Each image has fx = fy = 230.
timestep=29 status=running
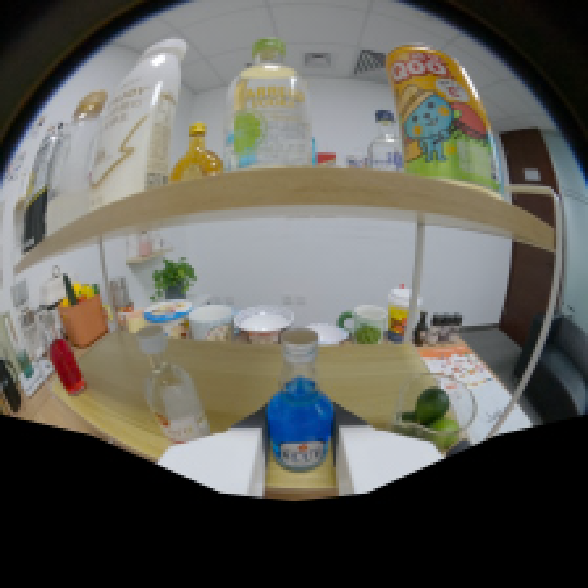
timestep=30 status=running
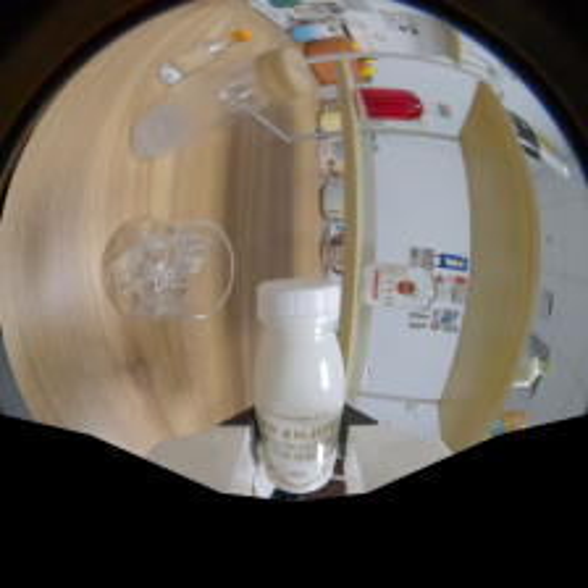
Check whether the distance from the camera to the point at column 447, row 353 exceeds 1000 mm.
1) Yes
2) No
1
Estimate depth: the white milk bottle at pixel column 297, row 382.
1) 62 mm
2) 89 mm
2
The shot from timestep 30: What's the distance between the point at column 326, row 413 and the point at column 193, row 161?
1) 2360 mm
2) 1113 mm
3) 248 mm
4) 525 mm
3
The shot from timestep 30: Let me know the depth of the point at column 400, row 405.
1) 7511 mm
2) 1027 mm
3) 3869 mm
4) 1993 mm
4
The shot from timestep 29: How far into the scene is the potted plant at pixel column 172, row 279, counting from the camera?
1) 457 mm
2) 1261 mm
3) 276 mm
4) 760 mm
2
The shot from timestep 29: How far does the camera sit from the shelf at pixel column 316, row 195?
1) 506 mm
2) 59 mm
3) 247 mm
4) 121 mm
2
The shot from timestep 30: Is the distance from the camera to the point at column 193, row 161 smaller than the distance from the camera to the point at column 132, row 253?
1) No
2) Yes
1
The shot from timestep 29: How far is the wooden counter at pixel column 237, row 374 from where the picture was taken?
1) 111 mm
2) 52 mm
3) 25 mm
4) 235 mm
4
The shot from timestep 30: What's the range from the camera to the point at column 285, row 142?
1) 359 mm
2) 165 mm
1
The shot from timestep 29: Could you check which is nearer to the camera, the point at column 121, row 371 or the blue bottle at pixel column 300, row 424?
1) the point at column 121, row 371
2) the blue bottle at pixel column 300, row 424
2
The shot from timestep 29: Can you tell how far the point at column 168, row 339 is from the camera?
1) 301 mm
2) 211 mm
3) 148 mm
1
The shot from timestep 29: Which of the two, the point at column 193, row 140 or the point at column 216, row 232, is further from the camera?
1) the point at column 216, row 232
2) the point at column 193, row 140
1
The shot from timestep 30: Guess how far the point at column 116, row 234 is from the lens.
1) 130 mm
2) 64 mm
1
